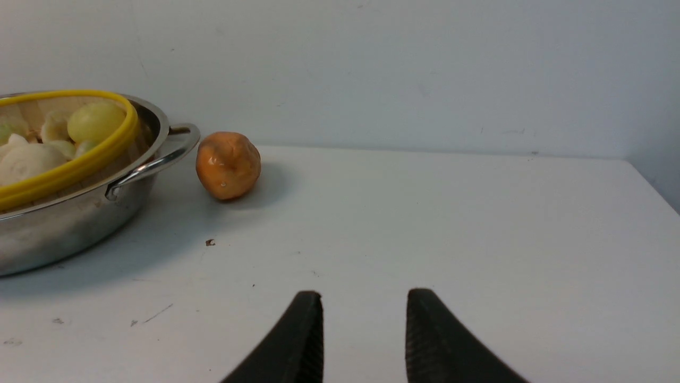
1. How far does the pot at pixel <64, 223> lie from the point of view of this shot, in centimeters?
37
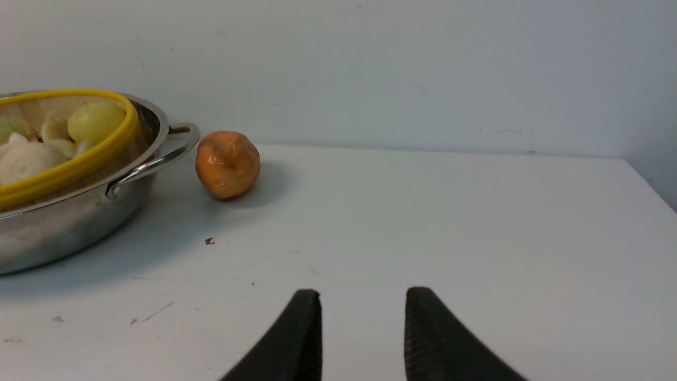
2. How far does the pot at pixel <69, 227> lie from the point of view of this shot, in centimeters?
38
